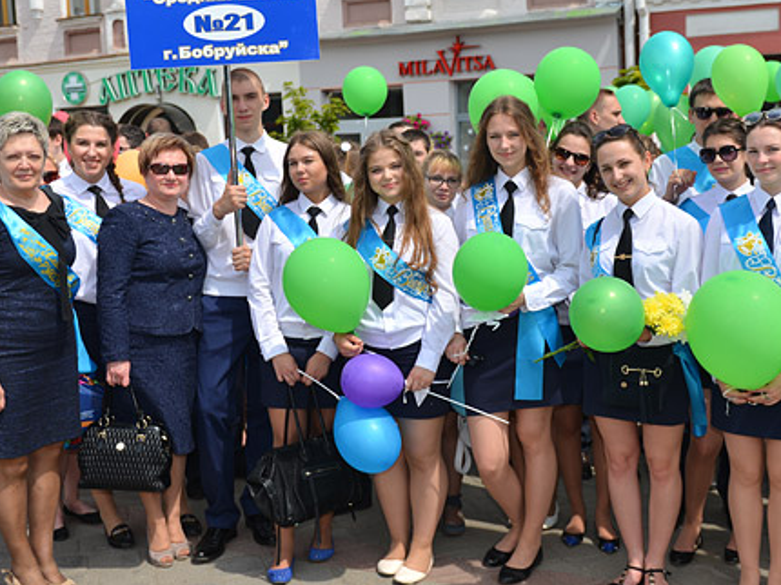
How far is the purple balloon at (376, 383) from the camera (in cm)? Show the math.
Edge pixels: (340, 379), (404, 379)
True size ≈ 24.8 cm
Size in pixels = 404 − 340 = 64 px
Focal length ≈ 900 px
Depth = focal length × true size / size in pixels = 900 × 24.8 / 64 = 348.8 cm
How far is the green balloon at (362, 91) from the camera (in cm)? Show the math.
Edge pixels: (364, 65), (364, 117)
True size ≈ 32.8 cm
Size in pixels = 117 − 65 = 52 px
Depth = focal length × true size / size in pixels = 900 × 32.8 / 52 = 567.7 cm
